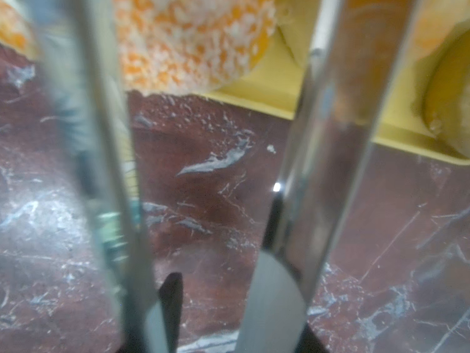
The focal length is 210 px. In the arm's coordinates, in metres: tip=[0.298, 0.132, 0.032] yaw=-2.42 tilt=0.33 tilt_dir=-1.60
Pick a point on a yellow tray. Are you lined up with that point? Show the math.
Yellow tray: at (265, 92)
Going straight down, the gripper lands at: (212, 252)
Error right in the picture: about 0.023 m
Error up in the picture: about 0.079 m
Picture right, in the arm's axes = (cos(yaw), sin(yaw)) = (cos(-2.42), sin(-2.42)) = (-0.751, -0.661)
Picture up, in the arm's axes = (-sin(yaw), cos(yaw)) = (0.661, -0.751)
Move = error right * picture right + error up * picture up = 0.023 * (-0.751, -0.661) + 0.079 * (0.661, -0.751) = (0.035, -0.075) m
Goal = tip + move = (0.298, 0.132) + (0.035, -0.075) = (0.333, 0.057) m
Length of the move = sqrt(0.035^2 + (-0.075)^2) = 0.083 m
Lined up (within 0.02 m)? 0.083 >= 0.02, so no
